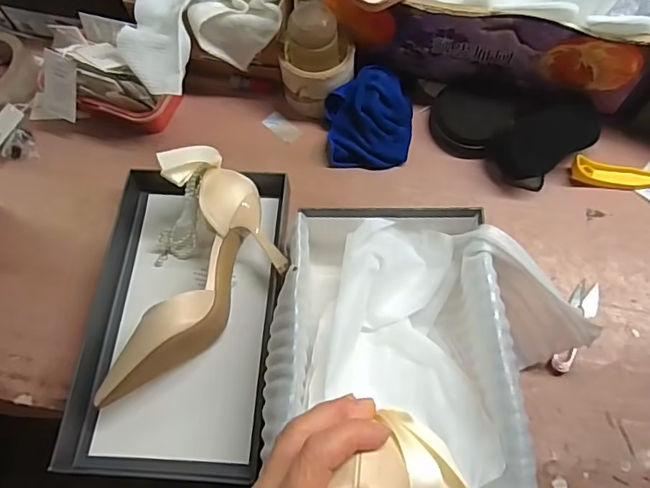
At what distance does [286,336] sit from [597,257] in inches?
13.74

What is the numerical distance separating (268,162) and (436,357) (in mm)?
294

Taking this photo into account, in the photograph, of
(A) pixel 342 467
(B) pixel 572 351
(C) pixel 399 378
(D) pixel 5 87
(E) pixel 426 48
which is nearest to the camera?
(A) pixel 342 467

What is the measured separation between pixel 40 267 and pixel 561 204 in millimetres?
590

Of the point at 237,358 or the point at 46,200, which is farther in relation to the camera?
the point at 46,200

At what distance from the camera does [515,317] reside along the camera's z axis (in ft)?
1.694

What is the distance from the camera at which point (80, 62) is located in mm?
573

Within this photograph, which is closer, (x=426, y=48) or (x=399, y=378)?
(x=399, y=378)

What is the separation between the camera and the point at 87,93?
601mm

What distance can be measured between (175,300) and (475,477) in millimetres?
297

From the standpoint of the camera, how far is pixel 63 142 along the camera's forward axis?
0.650m

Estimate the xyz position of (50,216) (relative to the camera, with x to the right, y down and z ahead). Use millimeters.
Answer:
(-325, -34, 627)

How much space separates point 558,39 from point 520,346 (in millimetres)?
315

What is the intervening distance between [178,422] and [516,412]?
1.075 ft

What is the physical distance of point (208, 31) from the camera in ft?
1.883

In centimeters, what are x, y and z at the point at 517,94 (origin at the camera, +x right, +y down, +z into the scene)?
(22.7, -17.6, 60.1)

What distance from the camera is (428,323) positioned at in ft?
1.712

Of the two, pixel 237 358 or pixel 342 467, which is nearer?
pixel 342 467

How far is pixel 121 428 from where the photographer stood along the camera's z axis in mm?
538

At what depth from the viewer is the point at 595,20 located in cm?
47.7

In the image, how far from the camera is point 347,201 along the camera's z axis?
616mm

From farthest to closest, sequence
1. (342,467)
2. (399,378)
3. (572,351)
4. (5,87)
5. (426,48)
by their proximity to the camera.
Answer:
(5,87), (426,48), (572,351), (399,378), (342,467)

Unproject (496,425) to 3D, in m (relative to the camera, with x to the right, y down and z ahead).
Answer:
(0.140, 0.146, 0.446)
